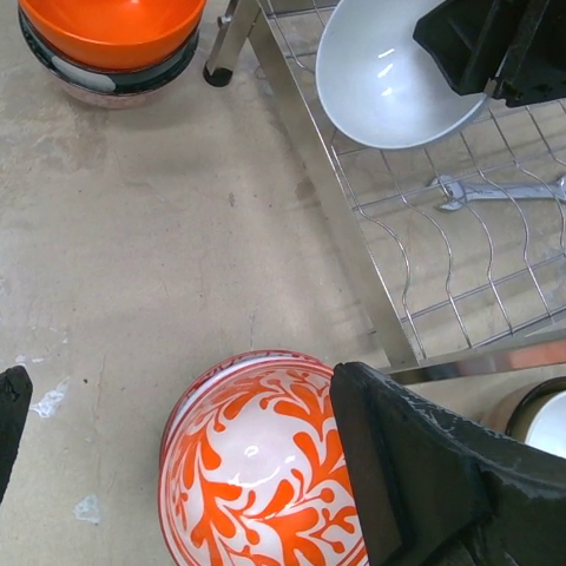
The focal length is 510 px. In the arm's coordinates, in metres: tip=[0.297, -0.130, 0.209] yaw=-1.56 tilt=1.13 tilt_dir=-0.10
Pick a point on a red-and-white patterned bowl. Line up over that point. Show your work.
Red-and-white patterned bowl: pixel (255, 500)
Spot straight below the gripper: (136, 408)
Error right in the image ≈ 0.059 m
Error up in the image ≈ -0.051 m
Image right, in the arm's axes = (cos(yaw), sin(yaw)) = (cos(-1.56), sin(-1.56)) = (0.011, -1.000)
Image up, in the arm's axes = (-sin(yaw), cos(yaw)) = (1.000, 0.011)
Move = error right × image right + error up × image up = 0.059 × (0.011, -1.000) + (-0.051) × (1.000, 0.011) = (-0.050, -0.060) m
Target = tip + move = (0.297, -0.130) + (-0.050, -0.060) = (0.247, -0.190) m
Distance to move = √((-0.050)² + (-0.060)²) = 0.078 m
Lined up before the move (within 0.02 m)? 0.078 ≥ 0.02, so no
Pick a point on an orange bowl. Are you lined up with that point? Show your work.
Orange bowl: pixel (116, 26)
Spot straight below the gripper: (136, 408)
Error right in the image ≈ -0.031 m
Error up in the image ≈ 0.223 m
Image right, in the arm's axes = (cos(yaw), sin(yaw)) = (cos(-1.56), sin(-1.56)) = (0.011, -1.000)
Image up, in the arm's axes = (-sin(yaw), cos(yaw)) = (1.000, 0.011)
Move = error right × image right + error up × image up = -0.031 × (0.011, -1.000) + 0.223 × (1.000, 0.011) = (0.223, 0.033) m
Target = tip + move = (0.297, -0.130) + (0.223, 0.033) = (0.520, -0.097) m
Distance to move = √(0.223² + 0.033²) = 0.225 m
Lined up (within 0.02 m)? 0.225 ≥ 0.02, so no
